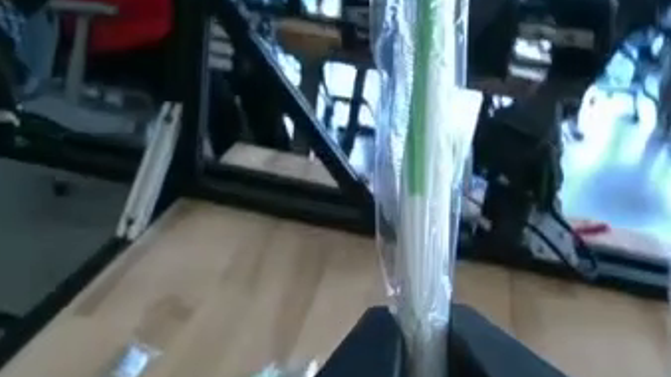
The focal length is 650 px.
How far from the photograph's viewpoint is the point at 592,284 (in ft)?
2.233

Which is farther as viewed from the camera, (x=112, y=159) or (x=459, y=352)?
(x=112, y=159)

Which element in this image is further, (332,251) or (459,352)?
(332,251)

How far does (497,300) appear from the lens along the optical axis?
62.9 cm

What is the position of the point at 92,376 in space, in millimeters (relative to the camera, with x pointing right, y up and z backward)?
(-173, -134, -463)

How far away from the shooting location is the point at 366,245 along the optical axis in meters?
0.693

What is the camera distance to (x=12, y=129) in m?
0.775

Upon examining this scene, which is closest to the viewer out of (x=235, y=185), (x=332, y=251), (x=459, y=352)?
(x=459, y=352)

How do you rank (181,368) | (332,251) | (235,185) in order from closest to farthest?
(181,368)
(332,251)
(235,185)

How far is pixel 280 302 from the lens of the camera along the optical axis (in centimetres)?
57.7

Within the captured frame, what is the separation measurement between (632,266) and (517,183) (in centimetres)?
17.1

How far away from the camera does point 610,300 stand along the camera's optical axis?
0.657 m

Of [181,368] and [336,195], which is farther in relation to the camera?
[336,195]

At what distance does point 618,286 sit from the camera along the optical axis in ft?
2.222

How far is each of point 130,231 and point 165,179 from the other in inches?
3.53

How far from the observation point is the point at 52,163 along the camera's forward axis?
771mm

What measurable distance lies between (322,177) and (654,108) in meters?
3.711

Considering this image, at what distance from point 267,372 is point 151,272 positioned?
0.554 ft

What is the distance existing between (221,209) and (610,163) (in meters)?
3.149

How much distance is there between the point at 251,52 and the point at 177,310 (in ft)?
0.898

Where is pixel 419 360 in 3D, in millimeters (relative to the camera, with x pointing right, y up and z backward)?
(13, -26, -95)

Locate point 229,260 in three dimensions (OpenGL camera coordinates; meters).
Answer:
(-0.102, -0.071, -0.629)

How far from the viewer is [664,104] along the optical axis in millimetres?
3851
